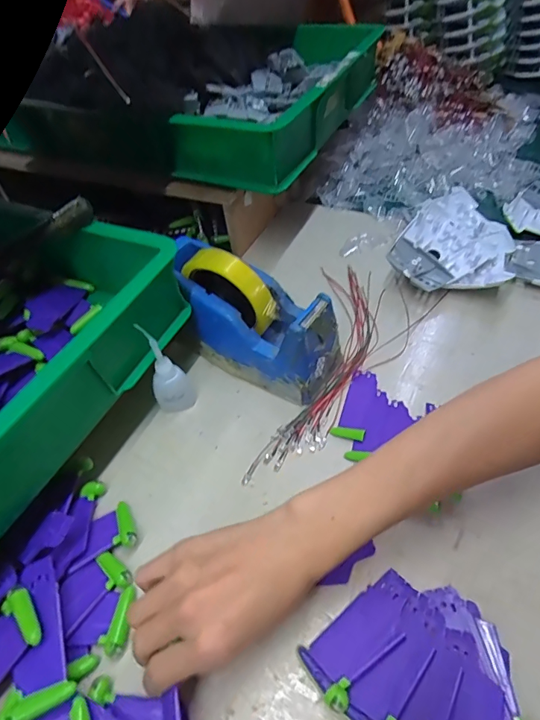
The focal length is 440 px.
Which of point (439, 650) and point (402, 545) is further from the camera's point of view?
point (402, 545)

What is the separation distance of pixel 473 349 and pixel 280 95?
0.42 m

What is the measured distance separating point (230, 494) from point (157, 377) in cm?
12.3

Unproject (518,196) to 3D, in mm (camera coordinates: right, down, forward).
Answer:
(312, -205, 551)

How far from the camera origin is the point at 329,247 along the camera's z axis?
57.9 cm

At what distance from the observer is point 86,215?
0.40m

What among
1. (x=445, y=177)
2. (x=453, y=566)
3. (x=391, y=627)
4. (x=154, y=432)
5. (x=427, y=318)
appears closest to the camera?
(x=391, y=627)

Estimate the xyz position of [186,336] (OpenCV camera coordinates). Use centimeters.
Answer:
(-9.1, -2.6, 48.3)

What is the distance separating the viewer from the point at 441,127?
24.93 inches

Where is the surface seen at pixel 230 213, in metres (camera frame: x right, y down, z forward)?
(-0.048, -0.177, 0.533)

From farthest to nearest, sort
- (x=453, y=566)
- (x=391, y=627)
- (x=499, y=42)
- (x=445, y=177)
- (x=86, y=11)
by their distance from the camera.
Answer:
(x=86, y=11)
(x=499, y=42)
(x=445, y=177)
(x=453, y=566)
(x=391, y=627)

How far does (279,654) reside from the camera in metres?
0.30

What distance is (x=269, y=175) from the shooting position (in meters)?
0.49

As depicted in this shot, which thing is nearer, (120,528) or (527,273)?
(120,528)

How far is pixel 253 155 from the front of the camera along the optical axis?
18.78 inches

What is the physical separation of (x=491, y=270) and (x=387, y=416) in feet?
0.73

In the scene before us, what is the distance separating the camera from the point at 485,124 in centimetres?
64.9

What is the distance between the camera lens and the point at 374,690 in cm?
27.4

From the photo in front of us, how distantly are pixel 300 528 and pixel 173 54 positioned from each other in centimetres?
58.1

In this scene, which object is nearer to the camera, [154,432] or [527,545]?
[527,545]

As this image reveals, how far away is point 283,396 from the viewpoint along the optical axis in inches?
17.12

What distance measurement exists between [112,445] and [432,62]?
0.68 m
